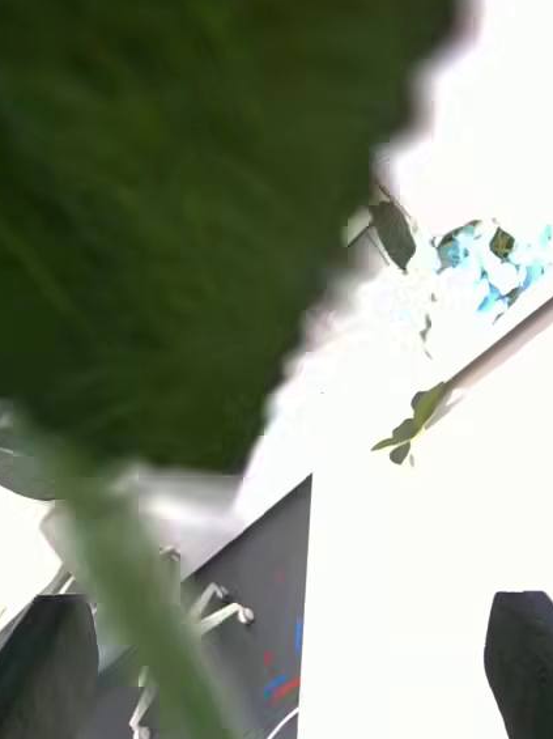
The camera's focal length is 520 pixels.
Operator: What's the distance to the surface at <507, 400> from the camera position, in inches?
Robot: 19.9 inches
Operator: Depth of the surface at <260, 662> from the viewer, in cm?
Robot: 192.9 centimetres
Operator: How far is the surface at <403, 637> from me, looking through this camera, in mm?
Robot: 393 millimetres
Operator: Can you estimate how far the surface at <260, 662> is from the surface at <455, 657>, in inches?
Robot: 72.1 inches
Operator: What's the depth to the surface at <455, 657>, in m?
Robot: 0.343 metres
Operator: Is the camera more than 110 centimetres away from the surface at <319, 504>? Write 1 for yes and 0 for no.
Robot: 0
